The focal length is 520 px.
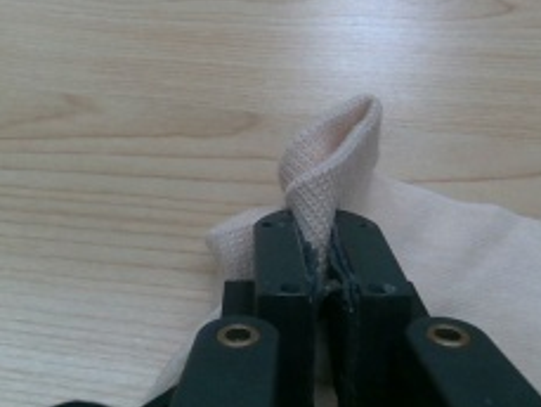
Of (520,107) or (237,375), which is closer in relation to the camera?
(237,375)

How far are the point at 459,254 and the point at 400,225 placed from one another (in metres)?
0.016

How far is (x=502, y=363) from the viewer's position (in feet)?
0.206

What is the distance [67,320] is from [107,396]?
0.019 m

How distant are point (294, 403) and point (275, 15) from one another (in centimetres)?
12.9

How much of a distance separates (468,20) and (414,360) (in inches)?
5.48

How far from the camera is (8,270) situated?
0.114 m

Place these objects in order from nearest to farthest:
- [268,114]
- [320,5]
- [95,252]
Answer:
[95,252], [268,114], [320,5]

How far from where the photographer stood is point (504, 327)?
11.0cm

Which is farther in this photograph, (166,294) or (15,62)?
(15,62)

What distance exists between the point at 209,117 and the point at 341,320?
0.082 metres

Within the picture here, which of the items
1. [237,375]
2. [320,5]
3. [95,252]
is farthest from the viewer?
[320,5]

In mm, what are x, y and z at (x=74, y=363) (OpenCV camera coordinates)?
(-40, 33, 103)

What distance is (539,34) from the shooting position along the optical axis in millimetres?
166

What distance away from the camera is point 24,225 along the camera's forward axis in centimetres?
12.1

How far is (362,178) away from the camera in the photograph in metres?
0.104

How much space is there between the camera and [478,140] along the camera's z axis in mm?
140

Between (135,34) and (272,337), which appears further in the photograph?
(135,34)

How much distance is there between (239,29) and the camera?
0.163m

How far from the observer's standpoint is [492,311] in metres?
0.112

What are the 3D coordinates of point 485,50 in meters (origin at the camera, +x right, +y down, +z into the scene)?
(0.067, -0.047, 0.161)

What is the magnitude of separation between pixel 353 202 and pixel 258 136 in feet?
0.148

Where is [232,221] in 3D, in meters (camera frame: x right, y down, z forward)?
(-0.008, 0.004, 0.110)
